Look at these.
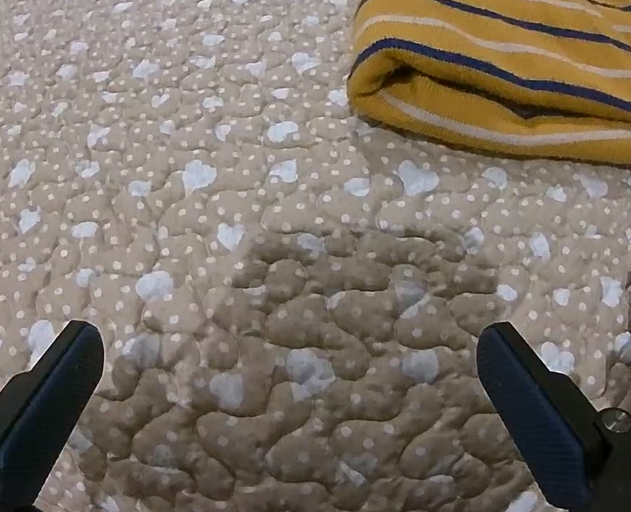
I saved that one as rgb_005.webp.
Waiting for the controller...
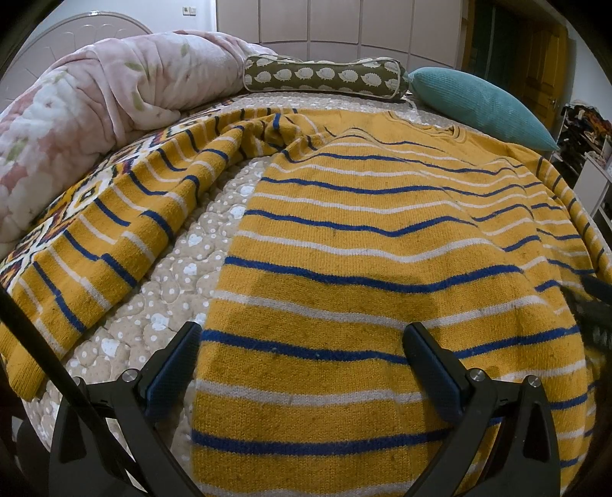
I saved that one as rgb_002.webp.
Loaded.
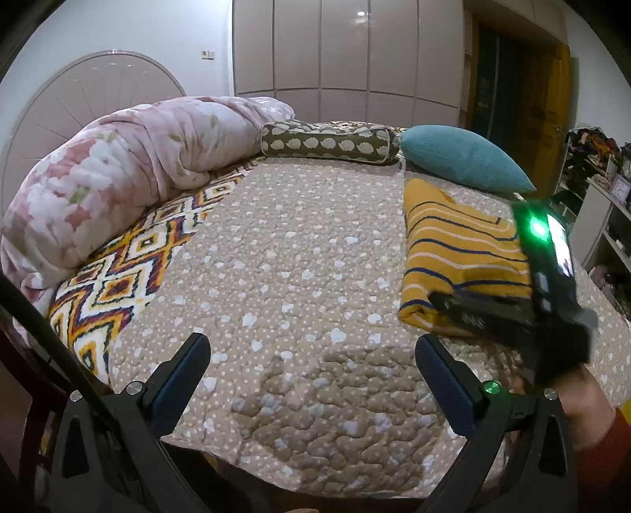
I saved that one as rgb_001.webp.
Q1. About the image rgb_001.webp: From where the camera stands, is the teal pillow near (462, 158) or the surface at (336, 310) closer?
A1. surface at (336, 310)

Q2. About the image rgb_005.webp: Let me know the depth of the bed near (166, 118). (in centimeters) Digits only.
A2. 20.8

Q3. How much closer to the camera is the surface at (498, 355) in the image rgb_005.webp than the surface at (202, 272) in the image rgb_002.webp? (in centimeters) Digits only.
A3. 2.5

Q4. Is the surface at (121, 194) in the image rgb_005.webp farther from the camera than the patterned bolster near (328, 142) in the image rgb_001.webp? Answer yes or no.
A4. No

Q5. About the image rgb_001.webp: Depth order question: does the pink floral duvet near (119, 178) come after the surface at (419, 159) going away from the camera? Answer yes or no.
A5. No

